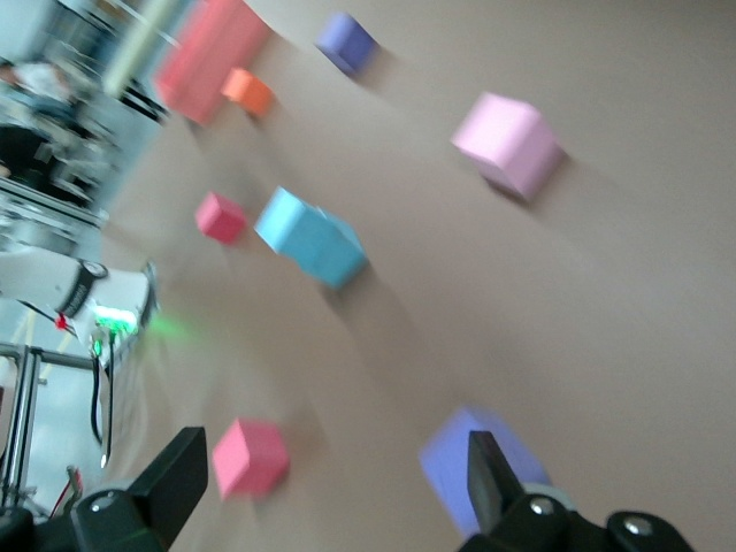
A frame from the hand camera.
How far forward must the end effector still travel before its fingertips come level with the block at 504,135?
About 26 cm.
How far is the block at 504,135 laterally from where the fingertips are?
Right by 13 cm.
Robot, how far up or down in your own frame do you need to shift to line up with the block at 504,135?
Up by 16 cm.
